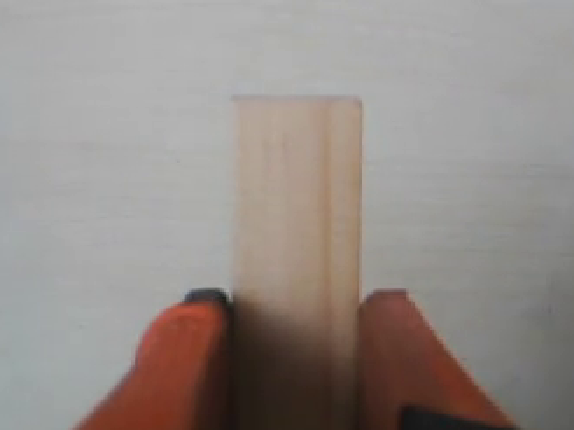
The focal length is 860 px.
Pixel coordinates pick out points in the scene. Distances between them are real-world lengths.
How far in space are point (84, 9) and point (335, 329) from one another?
0.18 m

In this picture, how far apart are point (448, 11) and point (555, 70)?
43mm

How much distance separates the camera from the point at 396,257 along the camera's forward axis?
0.915ft

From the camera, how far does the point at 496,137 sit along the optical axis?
0.949 feet

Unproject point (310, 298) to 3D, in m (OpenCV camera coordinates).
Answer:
(0.003, 0.010, 0.108)

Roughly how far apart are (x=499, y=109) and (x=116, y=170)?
129 mm

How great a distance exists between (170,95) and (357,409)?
0.633 feet

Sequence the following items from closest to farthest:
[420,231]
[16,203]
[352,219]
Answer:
[352,219], [16,203], [420,231]

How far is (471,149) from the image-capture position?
0.29 m

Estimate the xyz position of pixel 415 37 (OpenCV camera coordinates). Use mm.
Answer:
(43, -60, 285)

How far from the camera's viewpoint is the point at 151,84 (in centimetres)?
26.6

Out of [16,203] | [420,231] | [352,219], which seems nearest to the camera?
[352,219]

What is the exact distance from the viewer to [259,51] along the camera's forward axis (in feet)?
0.90

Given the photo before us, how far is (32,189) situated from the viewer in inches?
10.10

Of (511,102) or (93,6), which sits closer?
(93,6)

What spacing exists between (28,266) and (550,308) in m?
0.17

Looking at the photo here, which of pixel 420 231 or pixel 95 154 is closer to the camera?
pixel 95 154

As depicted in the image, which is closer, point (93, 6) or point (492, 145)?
point (93, 6)

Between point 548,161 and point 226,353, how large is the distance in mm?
217

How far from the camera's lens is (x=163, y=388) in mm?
87

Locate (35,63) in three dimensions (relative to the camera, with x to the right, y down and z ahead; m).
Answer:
(-0.076, -0.046, 0.259)

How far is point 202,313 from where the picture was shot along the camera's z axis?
10.4 cm

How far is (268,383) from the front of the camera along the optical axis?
0.09 meters
